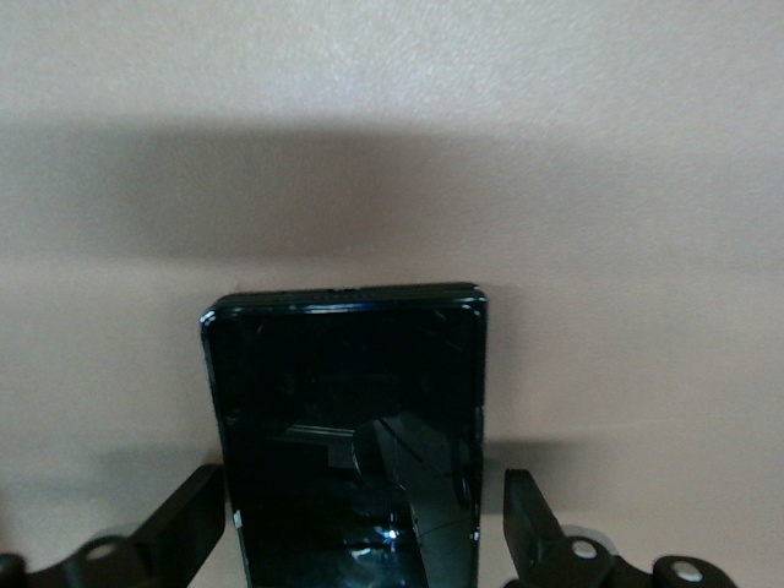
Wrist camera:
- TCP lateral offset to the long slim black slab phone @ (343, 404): 0.3 cm left
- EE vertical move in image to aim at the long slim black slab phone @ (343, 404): Up
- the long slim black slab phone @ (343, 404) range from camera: 12.4 cm
